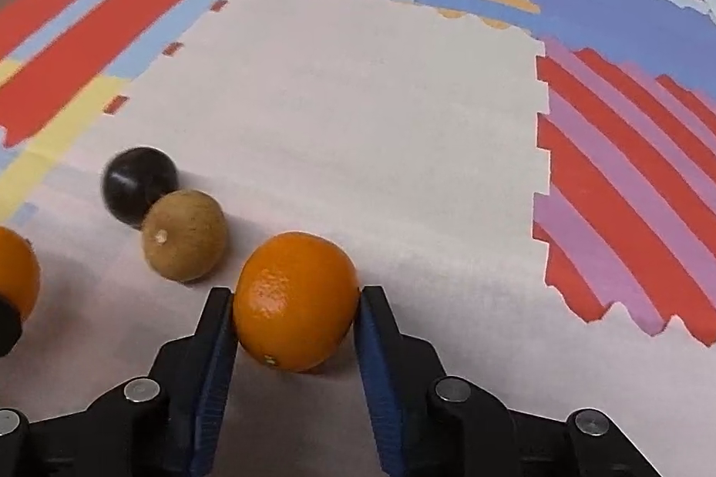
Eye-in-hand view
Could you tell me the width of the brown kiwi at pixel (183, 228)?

26 mm

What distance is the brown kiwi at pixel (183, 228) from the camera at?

133 mm

